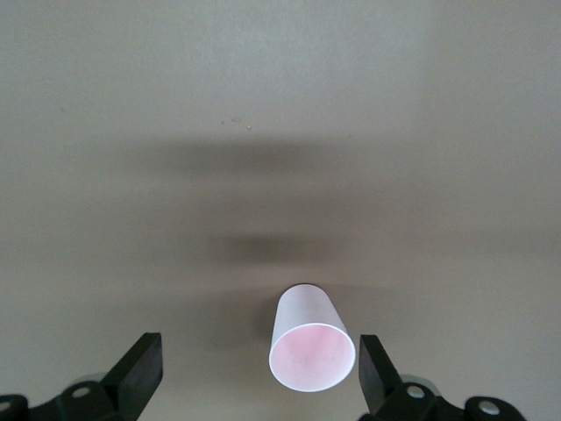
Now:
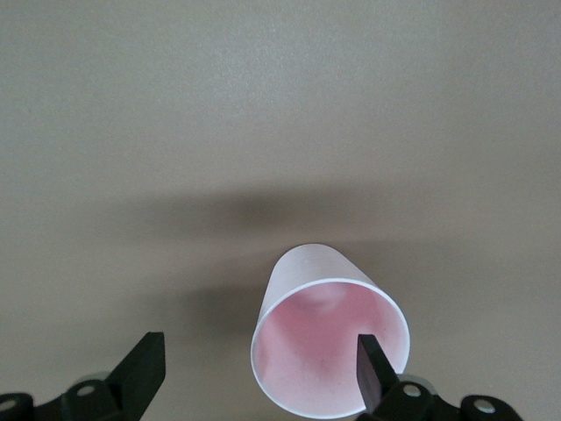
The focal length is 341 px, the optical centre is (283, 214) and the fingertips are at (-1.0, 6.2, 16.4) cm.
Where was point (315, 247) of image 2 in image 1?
[310, 289]
